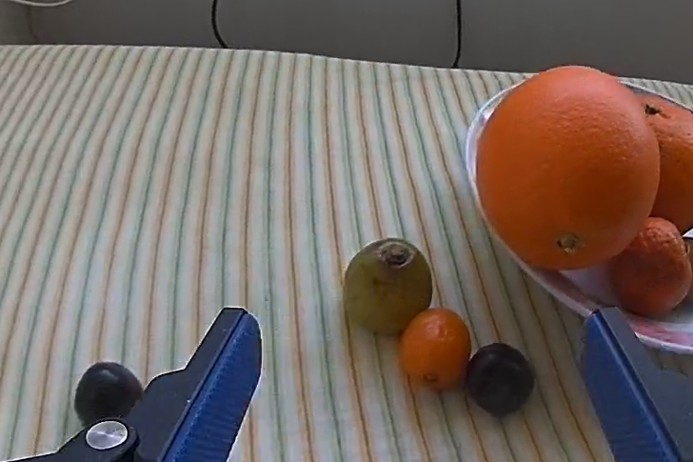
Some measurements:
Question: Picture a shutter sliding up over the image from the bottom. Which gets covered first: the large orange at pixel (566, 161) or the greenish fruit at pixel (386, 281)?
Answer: the greenish fruit

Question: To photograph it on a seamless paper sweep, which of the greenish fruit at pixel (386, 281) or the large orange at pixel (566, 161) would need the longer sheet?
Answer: the large orange

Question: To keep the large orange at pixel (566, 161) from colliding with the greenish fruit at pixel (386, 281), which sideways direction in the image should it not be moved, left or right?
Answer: left

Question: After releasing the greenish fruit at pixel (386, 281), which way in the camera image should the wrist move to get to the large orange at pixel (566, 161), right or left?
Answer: right

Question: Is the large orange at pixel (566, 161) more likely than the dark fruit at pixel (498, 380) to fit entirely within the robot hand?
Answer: no

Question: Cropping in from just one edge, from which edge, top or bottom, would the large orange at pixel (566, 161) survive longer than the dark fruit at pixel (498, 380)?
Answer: bottom

